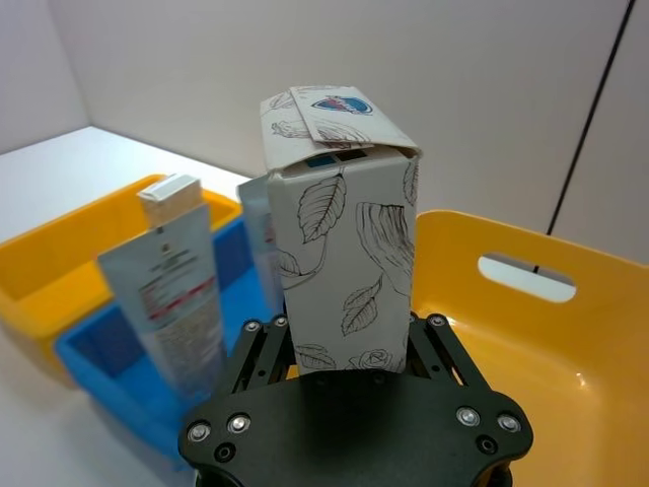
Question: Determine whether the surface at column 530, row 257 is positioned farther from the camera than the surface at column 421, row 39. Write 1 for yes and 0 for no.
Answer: 0

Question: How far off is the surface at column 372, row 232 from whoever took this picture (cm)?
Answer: ~10.4 centimetres

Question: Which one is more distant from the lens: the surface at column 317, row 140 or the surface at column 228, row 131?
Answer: the surface at column 228, row 131

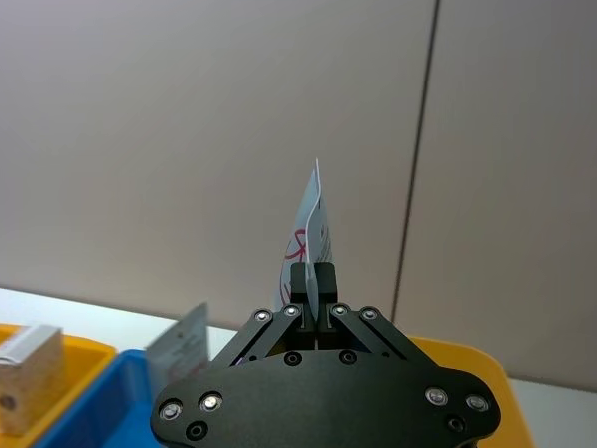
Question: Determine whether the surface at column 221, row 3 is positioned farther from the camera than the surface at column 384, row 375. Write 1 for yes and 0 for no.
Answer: 1

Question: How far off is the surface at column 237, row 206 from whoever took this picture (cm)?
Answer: ~48.5 centimetres

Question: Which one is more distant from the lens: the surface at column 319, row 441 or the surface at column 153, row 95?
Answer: the surface at column 153, row 95

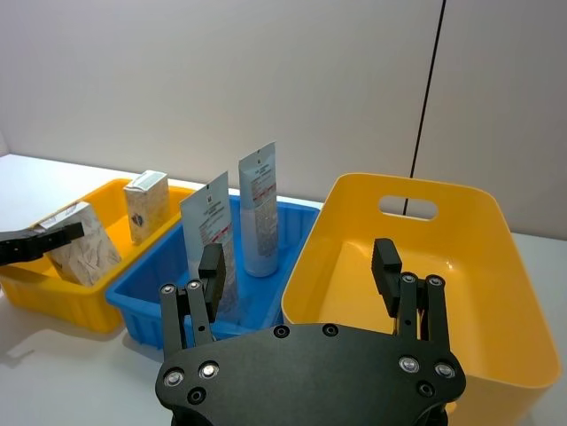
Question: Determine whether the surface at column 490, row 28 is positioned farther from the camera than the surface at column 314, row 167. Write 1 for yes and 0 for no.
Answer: 0

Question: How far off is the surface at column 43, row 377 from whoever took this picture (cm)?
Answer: ~33.9 centimetres

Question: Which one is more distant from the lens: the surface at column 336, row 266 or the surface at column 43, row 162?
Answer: the surface at column 43, row 162

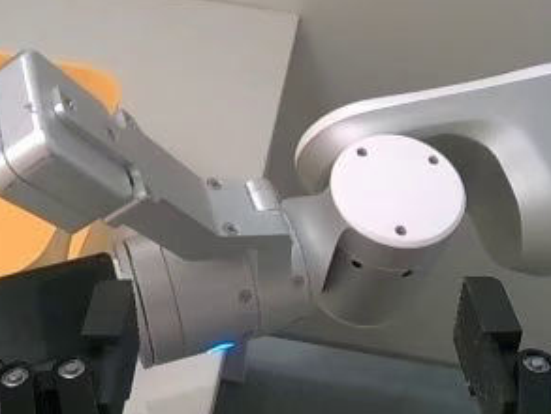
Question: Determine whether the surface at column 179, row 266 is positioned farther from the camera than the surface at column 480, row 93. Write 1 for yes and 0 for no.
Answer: 0

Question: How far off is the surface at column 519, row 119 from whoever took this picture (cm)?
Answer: ~33.6 centimetres

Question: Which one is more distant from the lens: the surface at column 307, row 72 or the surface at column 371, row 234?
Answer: the surface at column 307, row 72

